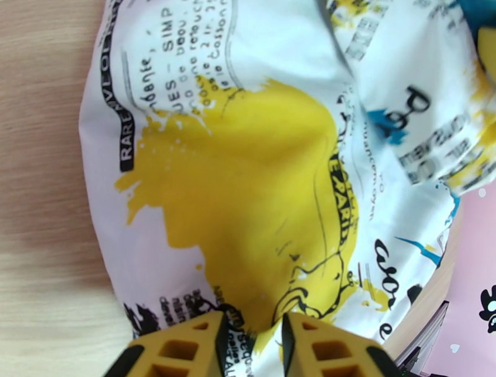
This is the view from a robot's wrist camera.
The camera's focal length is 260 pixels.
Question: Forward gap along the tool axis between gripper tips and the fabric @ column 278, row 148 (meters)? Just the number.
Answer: 0.04

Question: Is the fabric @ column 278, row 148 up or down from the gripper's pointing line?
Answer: up

